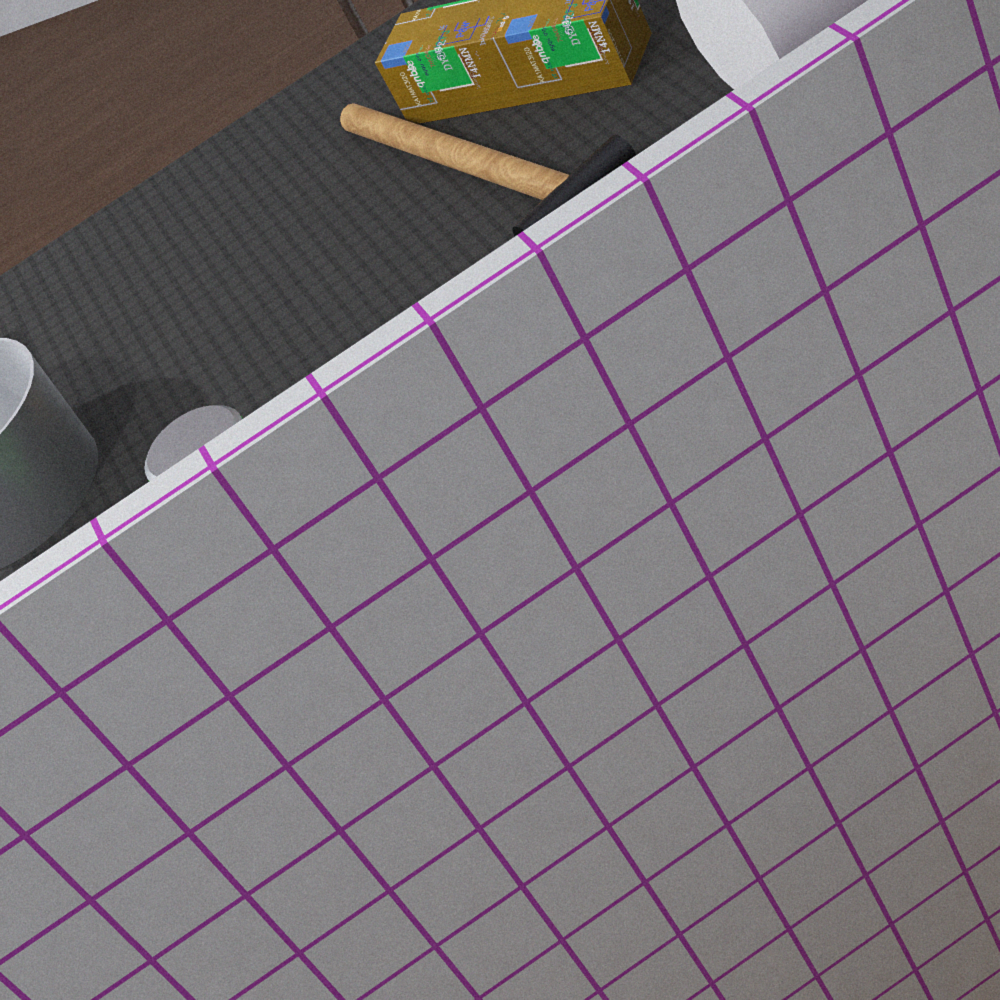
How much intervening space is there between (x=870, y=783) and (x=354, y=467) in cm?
40.0

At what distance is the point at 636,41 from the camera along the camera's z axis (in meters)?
1.57

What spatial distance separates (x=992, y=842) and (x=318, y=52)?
2906mm

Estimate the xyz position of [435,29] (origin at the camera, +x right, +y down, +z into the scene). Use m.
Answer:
(-0.054, -0.394, 1.614)

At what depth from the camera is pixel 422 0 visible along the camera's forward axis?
1.81m

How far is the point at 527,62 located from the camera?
5.155 ft

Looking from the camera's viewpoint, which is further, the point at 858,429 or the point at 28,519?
the point at 28,519

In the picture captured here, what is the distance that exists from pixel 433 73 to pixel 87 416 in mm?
404

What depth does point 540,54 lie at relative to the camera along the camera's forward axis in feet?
5.12

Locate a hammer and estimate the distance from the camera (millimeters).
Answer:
(490, 159), 1522 millimeters

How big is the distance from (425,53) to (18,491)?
0.50 m

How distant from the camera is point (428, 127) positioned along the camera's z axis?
5.403 feet

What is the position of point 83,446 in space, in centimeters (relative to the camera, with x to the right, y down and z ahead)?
(-32.2, -4.1, 149.1)

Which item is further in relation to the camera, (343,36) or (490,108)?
(343,36)

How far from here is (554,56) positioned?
1.56m

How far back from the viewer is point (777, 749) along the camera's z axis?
1013 mm

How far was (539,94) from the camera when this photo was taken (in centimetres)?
159.3

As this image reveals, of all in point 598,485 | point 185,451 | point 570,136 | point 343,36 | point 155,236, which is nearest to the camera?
point 598,485
